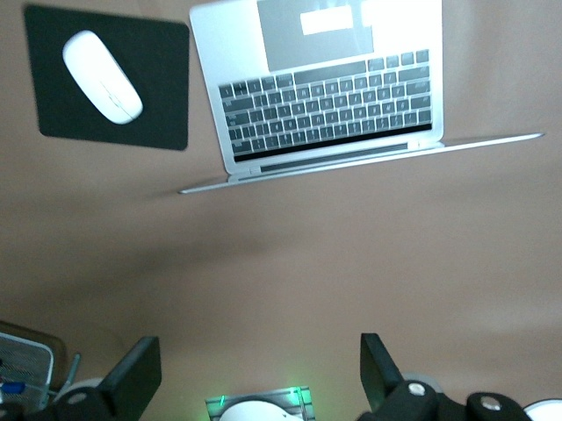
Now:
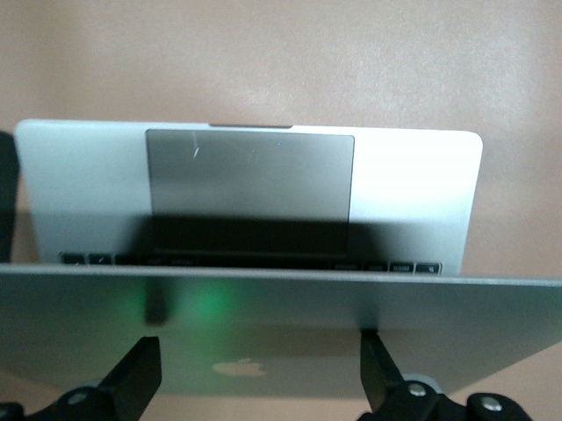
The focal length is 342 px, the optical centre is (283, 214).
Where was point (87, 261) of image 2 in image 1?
[233, 91]
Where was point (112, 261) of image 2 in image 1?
[246, 86]
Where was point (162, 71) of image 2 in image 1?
out of view
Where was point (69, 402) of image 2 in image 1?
on the gripper
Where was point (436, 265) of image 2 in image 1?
[426, 51]
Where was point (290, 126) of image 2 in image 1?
out of view
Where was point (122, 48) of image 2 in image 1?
out of view
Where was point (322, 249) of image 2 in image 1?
[360, 53]
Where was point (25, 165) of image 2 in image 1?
[194, 35]
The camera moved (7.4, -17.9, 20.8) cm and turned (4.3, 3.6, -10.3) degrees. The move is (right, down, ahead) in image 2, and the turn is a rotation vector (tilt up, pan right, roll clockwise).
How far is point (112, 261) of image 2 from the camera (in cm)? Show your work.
Match in image 1: (246, 86)
Lens distortion: small
Corrected for the turn = (246, 86) rotated by (-4.3, -3.6, 10.3) degrees = (246, 107)
Parallax in y = 107 - 261 = -154 px
Pixels from centre = 107 - 214 = -107 px
Depth = (focal length * move down - pixels from centre * move ahead) / parallax = (342 * (-17.9) - (-107) * 20.8) / (-154) = (-6121.8 - (-2225.6)) / (-154) = -3896.2 / (-154) = 25.3 cm
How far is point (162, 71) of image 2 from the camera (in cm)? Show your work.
Match in image 1: out of view, so can't triangulate
Depth ~ 21.6 cm
